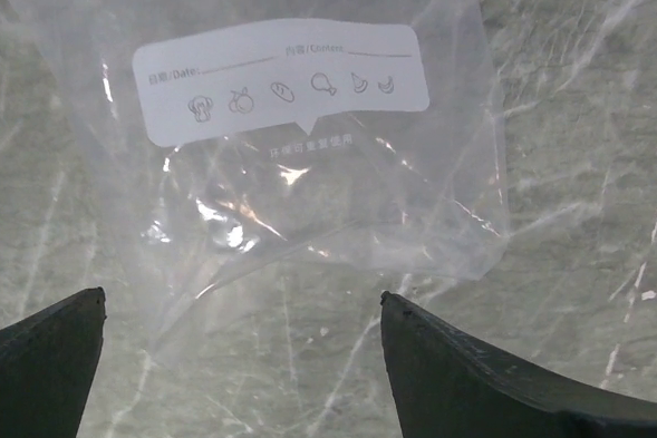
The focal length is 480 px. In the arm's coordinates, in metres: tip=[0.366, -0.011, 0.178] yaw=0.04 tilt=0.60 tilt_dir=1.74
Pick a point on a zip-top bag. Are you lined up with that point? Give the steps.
Zip-top bag: at (312, 186)
Spot straight below the gripper: (276, 197)
Offset right in the picture ≈ 0.022 m
Offset up in the picture ≈ 0.007 m
Picture right, in the arm's axes = (cos(yaw), sin(yaw)) = (cos(0.04), sin(0.04)) = (0.999, 0.040)
Picture up, in the arm's axes = (-sin(yaw), cos(yaw)) = (-0.040, 0.999)
Move = offset right × picture right + offset up × picture up = 0.022 × (0.999, 0.040) + 0.007 × (-0.040, 0.999) = (0.022, 0.008) m
New position = tip + move = (0.366, -0.011) + (0.022, 0.008) = (0.388, -0.003) m
Length of the move = √(0.022² + 0.008²) = 0.023 m
Lined up (within 0.02 m)? 0.023 ≥ 0.02, so no
